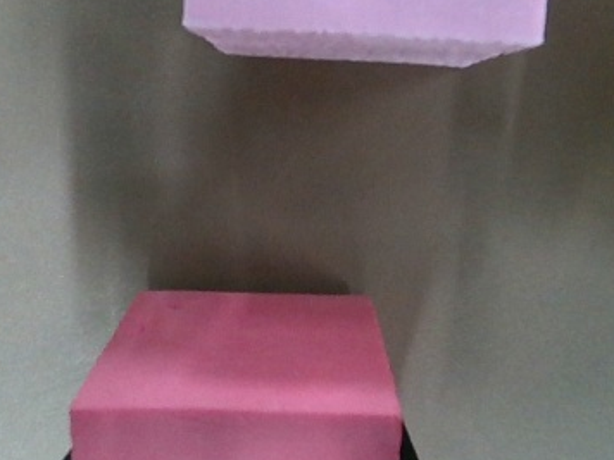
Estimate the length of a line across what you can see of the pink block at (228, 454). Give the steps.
Actual size ≈ 5.7 cm
Edges: (73, 454), (397, 454)
Size in the image = 397 − 73 = 324 px
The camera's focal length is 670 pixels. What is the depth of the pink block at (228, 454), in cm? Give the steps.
Distance = focal length × actual size ÷ size in the image = 670 × 5.7 ÷ 324 = 11.8 cm
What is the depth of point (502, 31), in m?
0.108
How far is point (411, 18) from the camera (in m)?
0.108
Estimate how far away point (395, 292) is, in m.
0.175
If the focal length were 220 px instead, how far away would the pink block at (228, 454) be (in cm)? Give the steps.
Distance = focal length × actual size ÷ size in the image = 220 × 5.7 ÷ 324 = 3.9 cm
